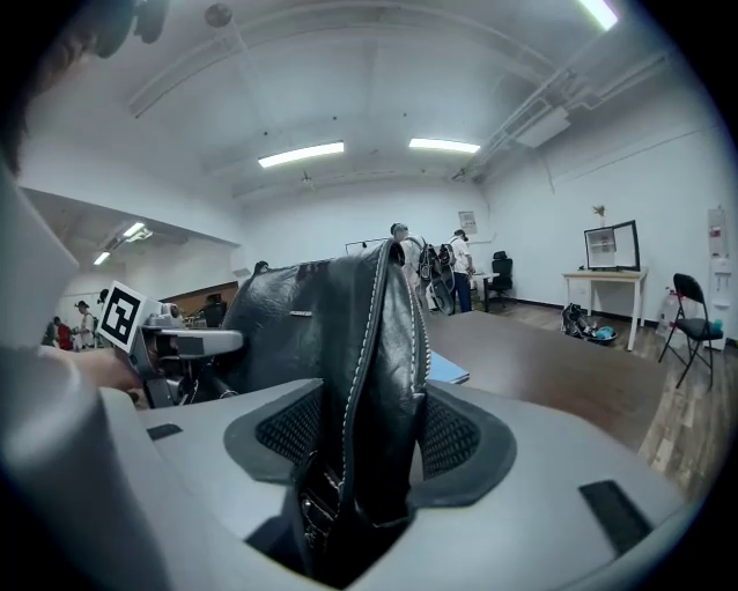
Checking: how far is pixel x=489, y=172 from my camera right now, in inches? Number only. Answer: 123.1
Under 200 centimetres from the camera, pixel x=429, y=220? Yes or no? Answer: No.
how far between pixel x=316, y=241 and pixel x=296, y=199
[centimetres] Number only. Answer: 107.0
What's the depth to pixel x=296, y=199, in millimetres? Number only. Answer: 3327
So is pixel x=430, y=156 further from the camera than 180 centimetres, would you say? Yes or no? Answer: Yes.
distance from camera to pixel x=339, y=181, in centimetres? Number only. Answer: 324.3
